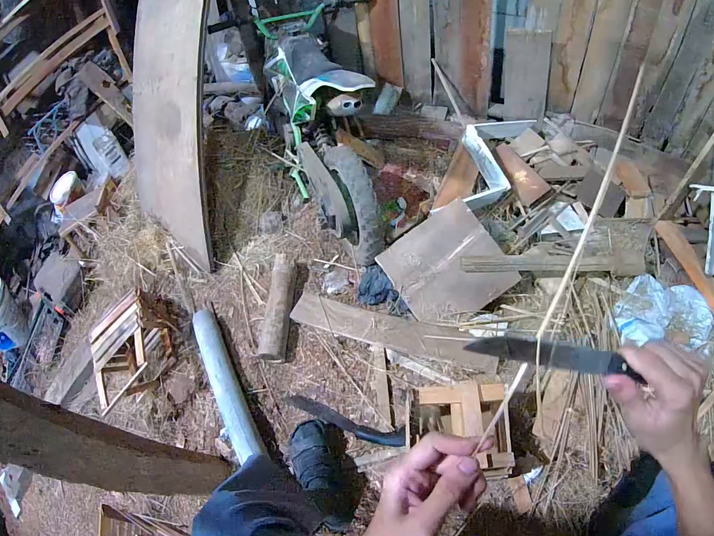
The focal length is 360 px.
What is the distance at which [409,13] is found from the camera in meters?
1.108

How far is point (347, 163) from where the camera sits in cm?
95.1

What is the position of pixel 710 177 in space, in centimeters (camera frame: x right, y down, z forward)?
(141.5, -39.0, 91.9)

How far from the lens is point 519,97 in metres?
1.183

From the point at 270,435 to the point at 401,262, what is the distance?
58.1 centimetres

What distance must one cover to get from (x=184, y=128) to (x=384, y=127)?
0.773 metres

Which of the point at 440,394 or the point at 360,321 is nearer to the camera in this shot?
the point at 440,394

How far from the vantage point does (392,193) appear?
1191 millimetres

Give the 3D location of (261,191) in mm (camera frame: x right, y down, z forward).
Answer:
(-376, -286, 1342)

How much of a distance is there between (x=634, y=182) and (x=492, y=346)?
1247 mm

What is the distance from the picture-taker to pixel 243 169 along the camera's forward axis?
4.284 ft

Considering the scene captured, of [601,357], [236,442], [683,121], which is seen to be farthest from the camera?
[683,121]

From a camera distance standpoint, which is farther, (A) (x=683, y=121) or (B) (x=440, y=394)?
(A) (x=683, y=121)

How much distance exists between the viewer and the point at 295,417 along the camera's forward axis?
2.886 feet

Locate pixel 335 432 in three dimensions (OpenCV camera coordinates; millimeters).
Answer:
(-67, 396, 827)

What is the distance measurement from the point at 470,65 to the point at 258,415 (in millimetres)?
1355

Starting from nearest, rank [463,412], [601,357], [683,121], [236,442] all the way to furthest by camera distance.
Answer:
[601,357] → [463,412] → [236,442] → [683,121]

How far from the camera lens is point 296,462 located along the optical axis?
2.392ft

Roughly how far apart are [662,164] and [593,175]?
1.194 feet

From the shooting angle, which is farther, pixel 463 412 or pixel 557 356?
pixel 463 412

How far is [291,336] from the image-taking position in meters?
1.033

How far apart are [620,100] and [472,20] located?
643mm

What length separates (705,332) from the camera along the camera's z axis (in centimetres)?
68.6
